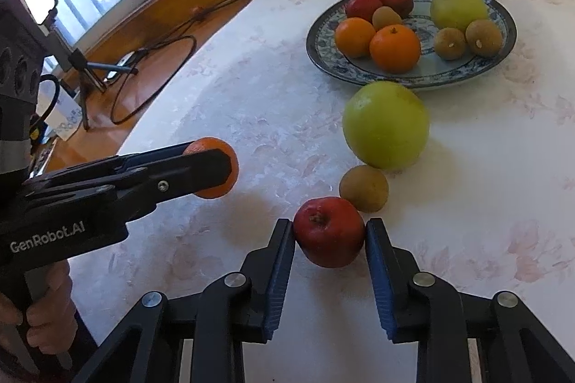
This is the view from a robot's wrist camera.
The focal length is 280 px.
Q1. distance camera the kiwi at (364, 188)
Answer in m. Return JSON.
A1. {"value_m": 0.132}

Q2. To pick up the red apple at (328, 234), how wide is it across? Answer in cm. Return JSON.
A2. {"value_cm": 2.9}

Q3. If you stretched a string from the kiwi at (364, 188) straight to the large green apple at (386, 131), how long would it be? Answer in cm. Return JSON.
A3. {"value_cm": 2.9}

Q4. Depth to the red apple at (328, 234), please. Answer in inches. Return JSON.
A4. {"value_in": 4.2}

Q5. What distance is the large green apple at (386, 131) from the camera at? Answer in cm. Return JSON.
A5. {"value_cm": 12.7}

